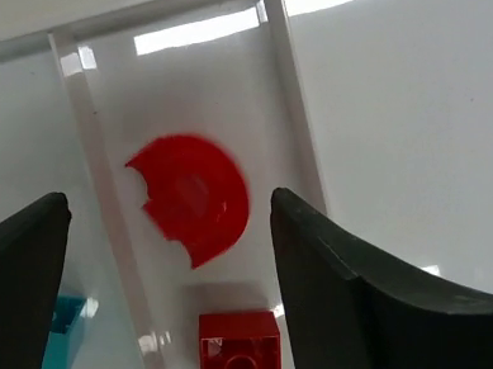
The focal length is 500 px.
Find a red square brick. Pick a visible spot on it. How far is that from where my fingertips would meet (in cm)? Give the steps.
Where the fingertips would meet: pixel (168, 201), depth ≈ 14.9 cm
Red square brick: pixel (238, 359), depth ≈ 19.9 cm
Forward = object depth - fingertip depth = 19.9 - 14.9 = 5.0 cm
Right of the fingertips ≈ 2.6 cm
Down from the fingertips ≈ 7.0 cm
Total distance = √(forward² + right² + down²) = √(5.0² + 2.6² + 7.0²) = 9.0 cm
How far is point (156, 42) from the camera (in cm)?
20.3
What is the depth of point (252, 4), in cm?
20.0
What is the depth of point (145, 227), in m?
0.21
